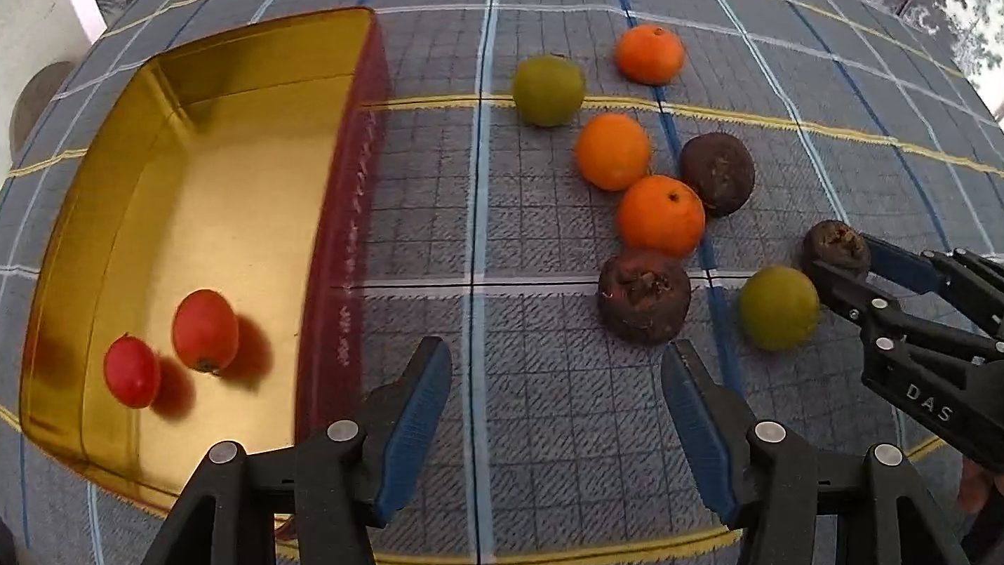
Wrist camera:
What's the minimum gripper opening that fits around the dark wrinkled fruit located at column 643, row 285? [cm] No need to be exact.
Approximately 4 centimeters.
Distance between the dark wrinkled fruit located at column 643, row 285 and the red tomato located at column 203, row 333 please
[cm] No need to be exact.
Approximately 17 centimeters.
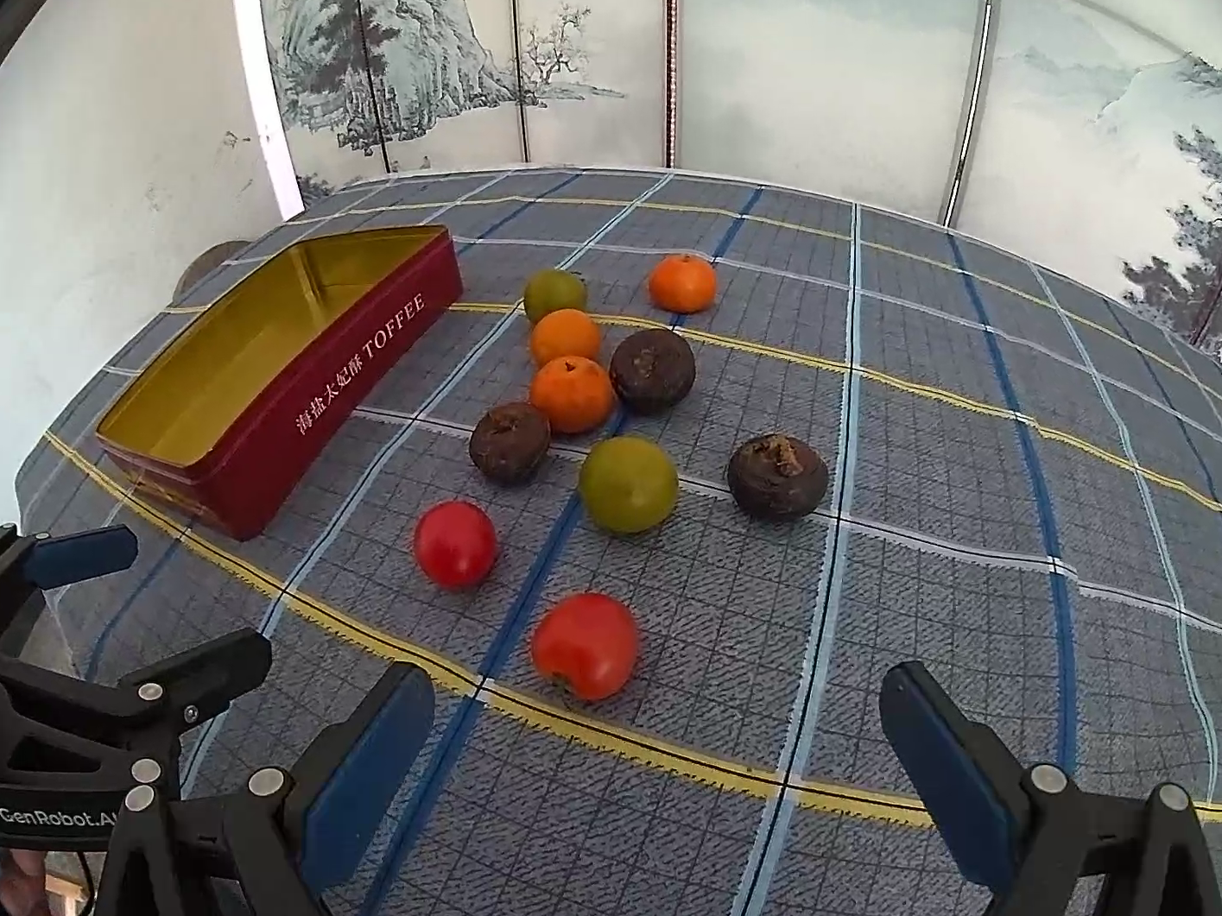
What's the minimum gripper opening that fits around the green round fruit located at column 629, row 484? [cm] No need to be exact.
Approximately 3 centimeters.
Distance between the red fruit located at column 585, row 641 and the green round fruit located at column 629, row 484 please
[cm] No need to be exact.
Approximately 6 centimeters.
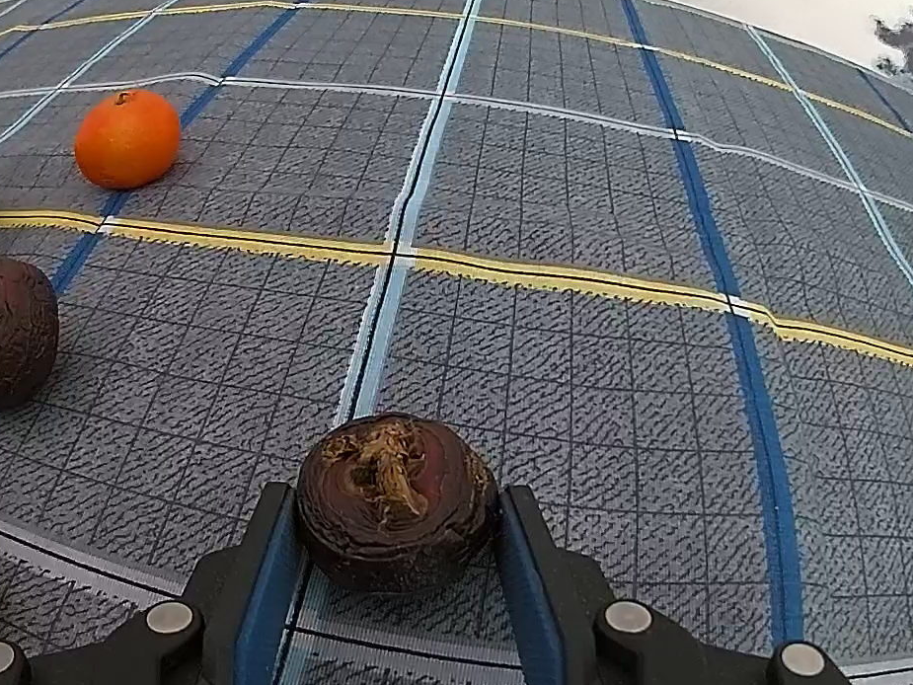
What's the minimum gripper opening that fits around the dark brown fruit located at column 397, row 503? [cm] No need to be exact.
Approximately 4 centimeters.
